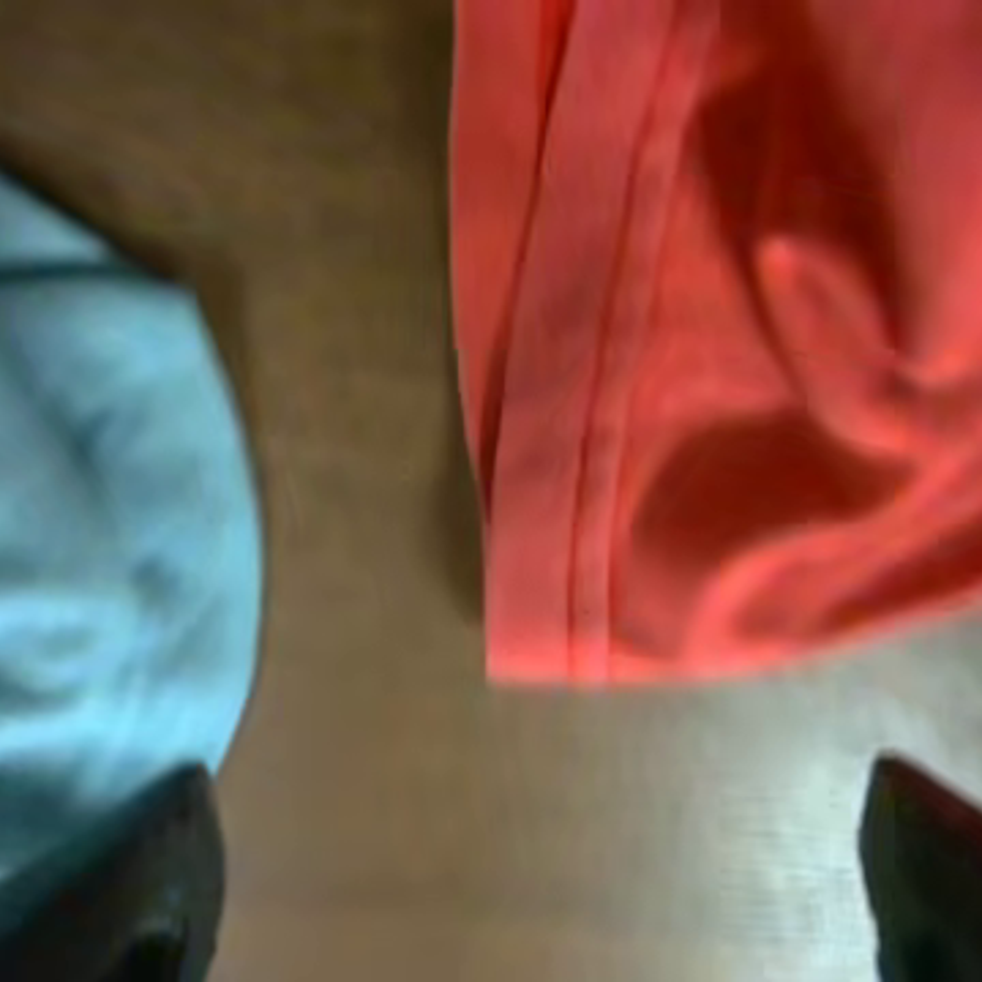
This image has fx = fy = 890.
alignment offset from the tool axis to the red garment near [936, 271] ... 0.05 m to the right / 0.05 m up
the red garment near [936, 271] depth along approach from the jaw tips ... 0.04 m
